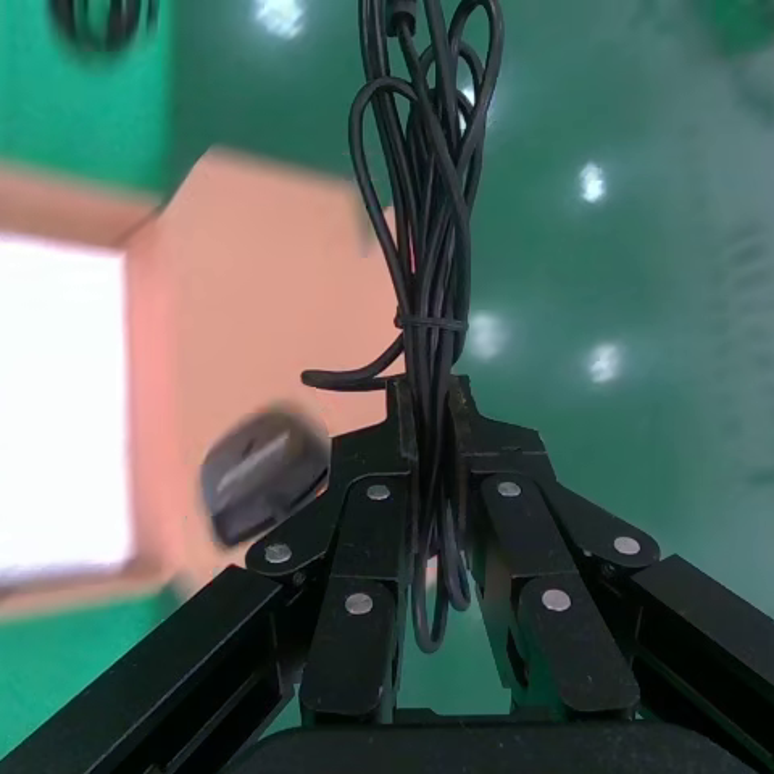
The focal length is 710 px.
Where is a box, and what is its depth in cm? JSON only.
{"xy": [55, 326], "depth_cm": 42.3}
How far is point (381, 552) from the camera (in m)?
0.099
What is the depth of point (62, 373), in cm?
42.2
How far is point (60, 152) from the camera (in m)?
0.444
